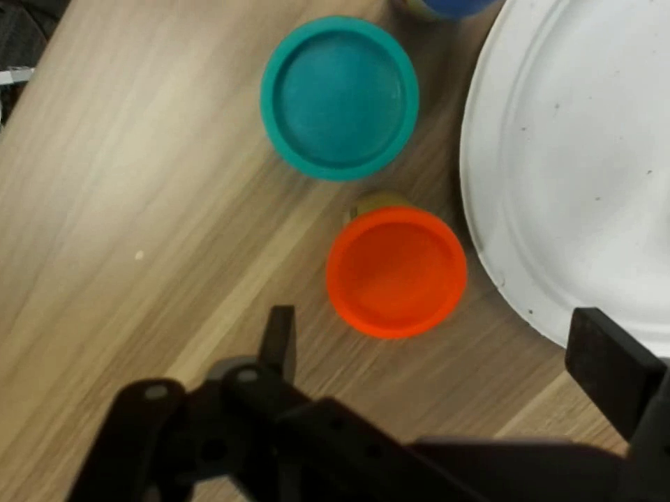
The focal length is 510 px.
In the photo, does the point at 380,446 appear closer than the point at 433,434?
Yes

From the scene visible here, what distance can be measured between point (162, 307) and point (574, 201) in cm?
20.0

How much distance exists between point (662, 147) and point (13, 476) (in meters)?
0.373

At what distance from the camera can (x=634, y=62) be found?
0.690 feet

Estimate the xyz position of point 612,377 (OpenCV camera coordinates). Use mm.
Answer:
(73, 33, 134)

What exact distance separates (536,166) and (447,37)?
6.8cm

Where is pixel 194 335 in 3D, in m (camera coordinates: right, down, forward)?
(-0.070, 0.042, 0.256)

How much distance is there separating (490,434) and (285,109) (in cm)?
21.1

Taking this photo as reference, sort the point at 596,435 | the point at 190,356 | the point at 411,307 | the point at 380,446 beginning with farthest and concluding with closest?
the point at 596,435
the point at 190,356
the point at 411,307
the point at 380,446

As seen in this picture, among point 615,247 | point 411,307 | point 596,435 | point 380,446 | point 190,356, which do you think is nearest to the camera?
point 380,446

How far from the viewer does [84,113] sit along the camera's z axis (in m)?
0.218

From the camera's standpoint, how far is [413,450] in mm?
92

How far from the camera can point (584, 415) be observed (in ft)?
0.906

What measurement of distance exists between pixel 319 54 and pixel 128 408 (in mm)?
118

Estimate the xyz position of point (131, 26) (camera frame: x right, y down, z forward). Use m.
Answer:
(-0.081, -0.090, 0.206)

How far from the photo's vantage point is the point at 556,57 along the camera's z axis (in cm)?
20.8

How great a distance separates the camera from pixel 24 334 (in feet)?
0.839

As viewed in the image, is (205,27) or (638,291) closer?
(205,27)

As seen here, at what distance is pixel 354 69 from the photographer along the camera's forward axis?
0.539 ft

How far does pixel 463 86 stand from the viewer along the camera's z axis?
21.4 centimetres

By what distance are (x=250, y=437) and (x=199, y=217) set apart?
14.3cm

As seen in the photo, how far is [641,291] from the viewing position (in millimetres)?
248

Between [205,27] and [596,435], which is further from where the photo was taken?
[596,435]
